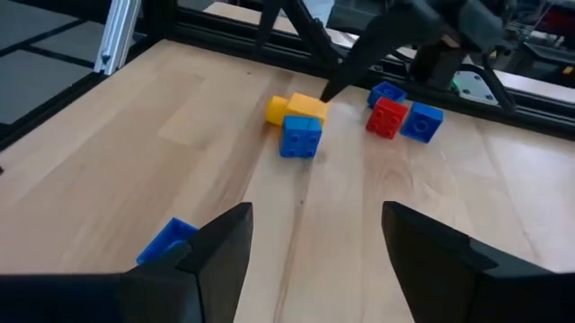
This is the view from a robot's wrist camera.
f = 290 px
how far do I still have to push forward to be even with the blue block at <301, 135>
143 mm
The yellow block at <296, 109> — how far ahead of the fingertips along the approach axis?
169 mm
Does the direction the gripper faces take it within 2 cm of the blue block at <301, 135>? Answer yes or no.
yes
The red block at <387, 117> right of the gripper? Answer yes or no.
yes
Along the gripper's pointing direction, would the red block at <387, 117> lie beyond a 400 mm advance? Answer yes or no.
no
